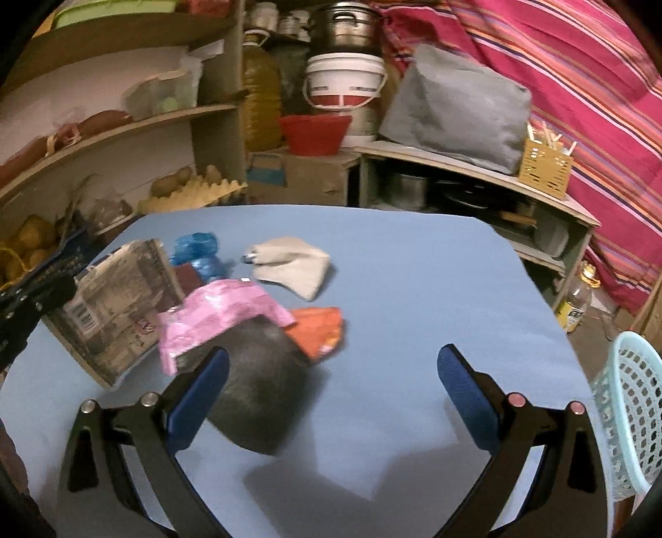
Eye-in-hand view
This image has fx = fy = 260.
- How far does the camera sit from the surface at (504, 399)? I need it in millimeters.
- 61 mm
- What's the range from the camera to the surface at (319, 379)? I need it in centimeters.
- 18 cm
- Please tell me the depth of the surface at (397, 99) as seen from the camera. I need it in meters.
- 0.71 m
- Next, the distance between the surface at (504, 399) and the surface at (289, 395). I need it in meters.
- 0.12 m
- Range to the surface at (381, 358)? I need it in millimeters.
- 195 mm
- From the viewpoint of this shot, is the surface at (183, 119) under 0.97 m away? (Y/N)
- Y
